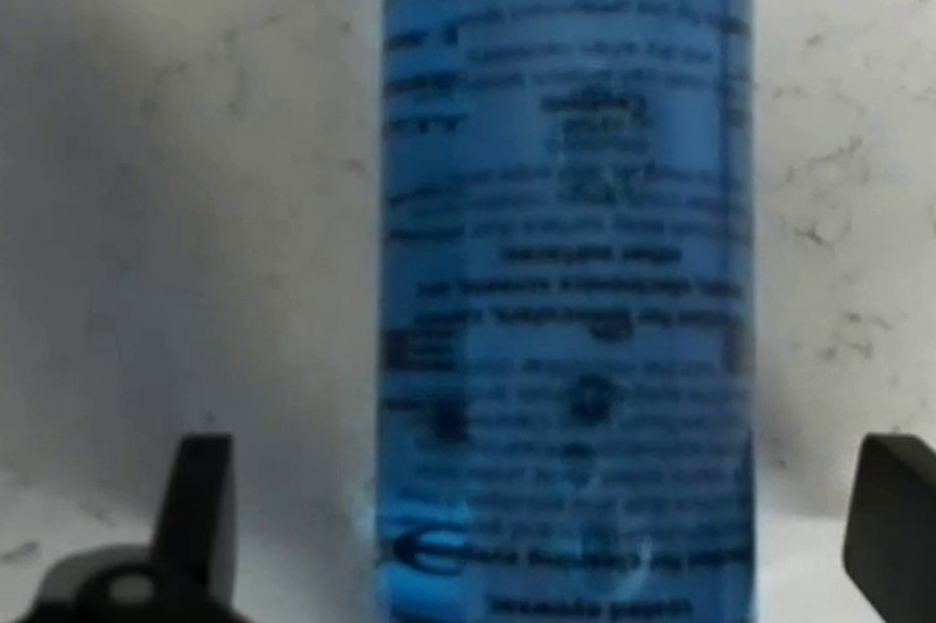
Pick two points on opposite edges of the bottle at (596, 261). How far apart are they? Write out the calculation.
True span ≈ 4.3 cm
Edge pixels: (382, 263), (751, 261)
Apparent span = √((751 - 382)² + (263 - 261)²) = 369 px
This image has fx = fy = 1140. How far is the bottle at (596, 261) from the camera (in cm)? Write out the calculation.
Depth = focal length × true span / apparent span = 1140 × 4.3 / 369 = 13.3 cm
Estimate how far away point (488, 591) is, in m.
0.125
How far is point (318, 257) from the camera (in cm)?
17.0
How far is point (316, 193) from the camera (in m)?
0.171
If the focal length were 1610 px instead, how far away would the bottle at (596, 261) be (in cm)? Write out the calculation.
Depth = focal length × true span / apparent span = 1610 × 4.3 / 369 = 18.8 cm
